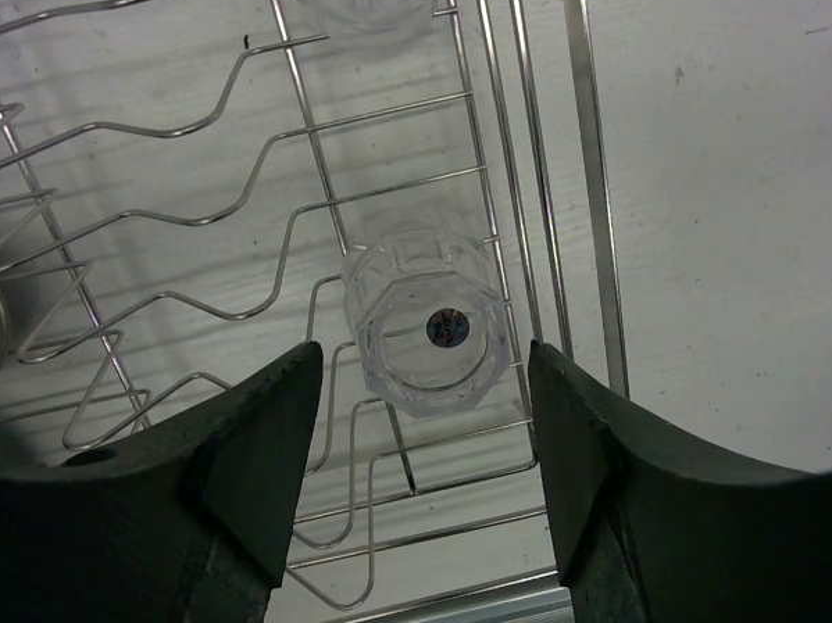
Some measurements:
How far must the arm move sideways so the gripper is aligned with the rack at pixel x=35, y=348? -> 188 millimeters left
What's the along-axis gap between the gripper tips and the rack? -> 70 millimeters
